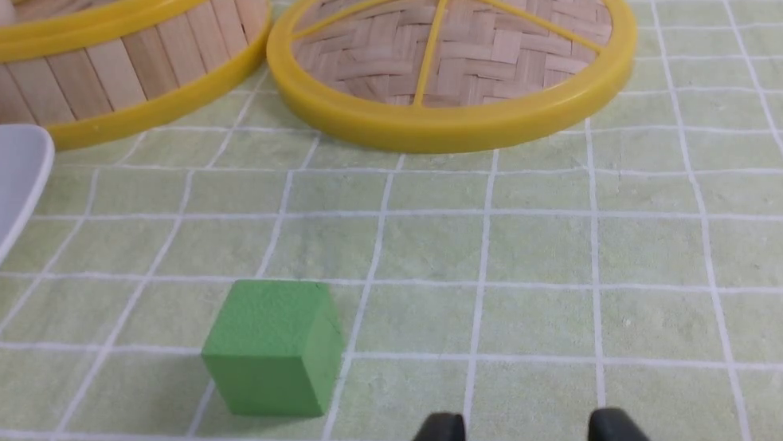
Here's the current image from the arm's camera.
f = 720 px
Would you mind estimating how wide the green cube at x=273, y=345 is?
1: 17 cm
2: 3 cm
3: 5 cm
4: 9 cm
3
